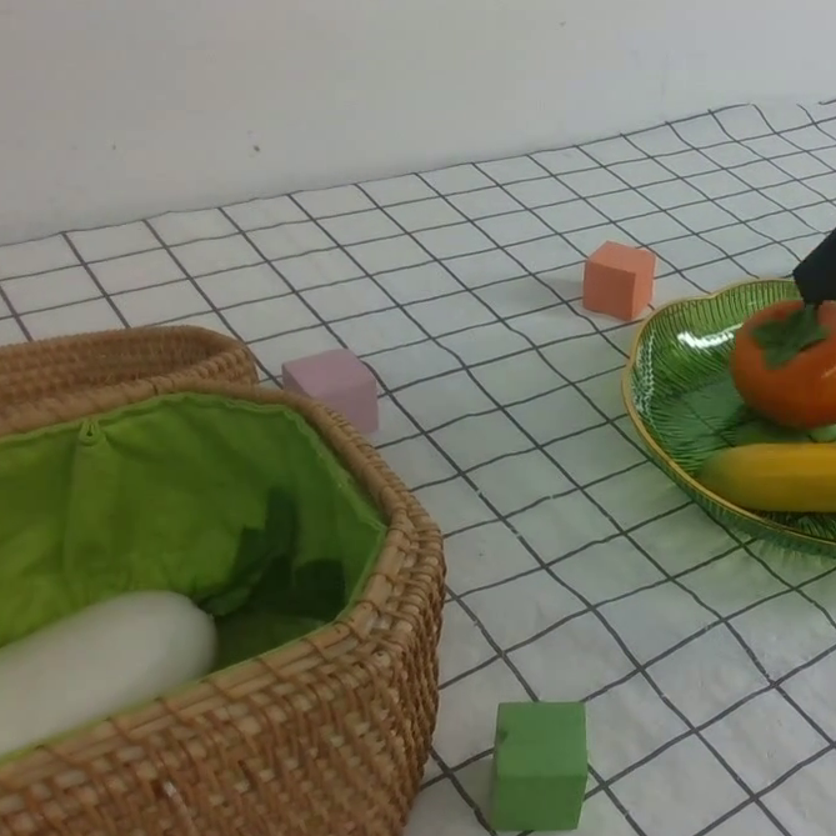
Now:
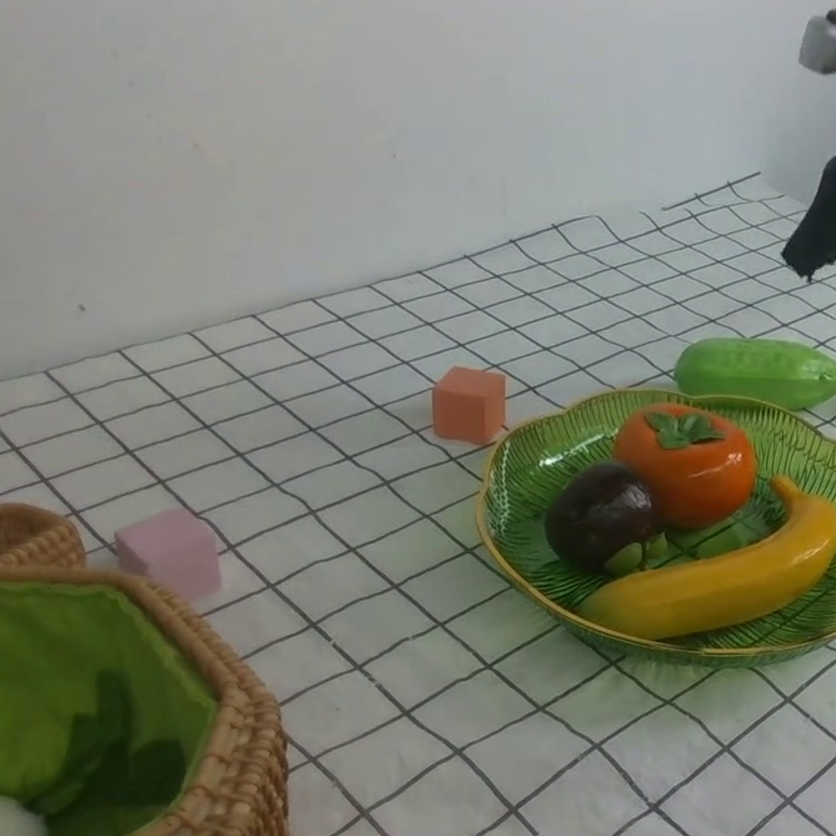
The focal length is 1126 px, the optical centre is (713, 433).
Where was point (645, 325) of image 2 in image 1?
[794, 219]
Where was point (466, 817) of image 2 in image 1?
[596, 670]
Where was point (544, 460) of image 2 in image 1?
[688, 341]
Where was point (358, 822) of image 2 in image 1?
[495, 662]
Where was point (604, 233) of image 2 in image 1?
[759, 122]
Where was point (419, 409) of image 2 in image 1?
[569, 280]
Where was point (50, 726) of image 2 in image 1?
[223, 534]
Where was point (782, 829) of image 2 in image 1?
out of view
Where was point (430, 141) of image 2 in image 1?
[599, 12]
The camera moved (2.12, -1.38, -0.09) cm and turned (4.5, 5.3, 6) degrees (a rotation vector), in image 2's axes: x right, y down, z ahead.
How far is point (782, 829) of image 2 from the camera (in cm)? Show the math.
In image 1: out of view, so can't triangulate
Estimated depth ≈ 51.0 cm
